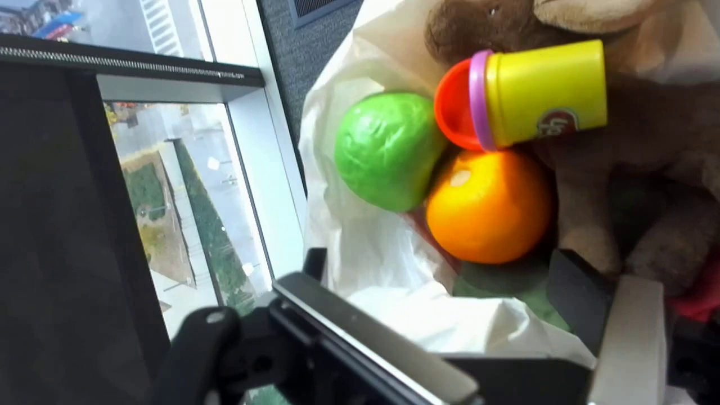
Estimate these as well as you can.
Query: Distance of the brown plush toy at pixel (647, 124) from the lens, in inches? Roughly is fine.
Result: 8
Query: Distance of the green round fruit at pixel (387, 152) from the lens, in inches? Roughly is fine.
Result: 10
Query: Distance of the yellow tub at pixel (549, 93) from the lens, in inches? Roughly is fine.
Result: 7
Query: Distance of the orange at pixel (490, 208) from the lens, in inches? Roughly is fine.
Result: 9
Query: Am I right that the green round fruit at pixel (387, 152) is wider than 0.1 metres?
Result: no
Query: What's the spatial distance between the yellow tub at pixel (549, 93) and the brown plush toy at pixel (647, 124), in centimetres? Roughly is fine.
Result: 6
